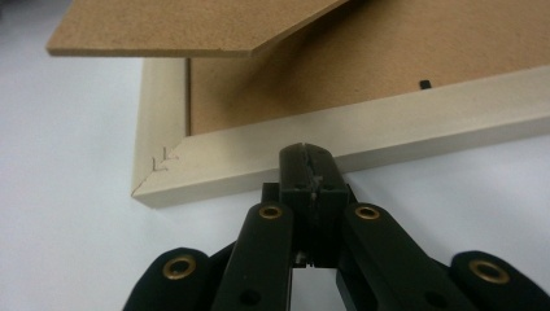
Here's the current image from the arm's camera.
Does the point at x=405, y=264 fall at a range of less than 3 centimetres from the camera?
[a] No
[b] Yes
[a] No
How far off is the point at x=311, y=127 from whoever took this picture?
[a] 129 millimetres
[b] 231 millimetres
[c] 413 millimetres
[a] 129 millimetres
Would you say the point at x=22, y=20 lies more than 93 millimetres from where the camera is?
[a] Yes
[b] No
[a] Yes
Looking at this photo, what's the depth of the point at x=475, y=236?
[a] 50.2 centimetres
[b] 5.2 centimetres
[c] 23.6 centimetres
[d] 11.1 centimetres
[d] 11.1 centimetres
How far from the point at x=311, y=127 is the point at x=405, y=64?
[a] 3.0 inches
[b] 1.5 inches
[a] 3.0 inches
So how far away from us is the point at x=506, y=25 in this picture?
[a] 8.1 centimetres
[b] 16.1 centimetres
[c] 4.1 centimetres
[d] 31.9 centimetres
[b] 16.1 centimetres
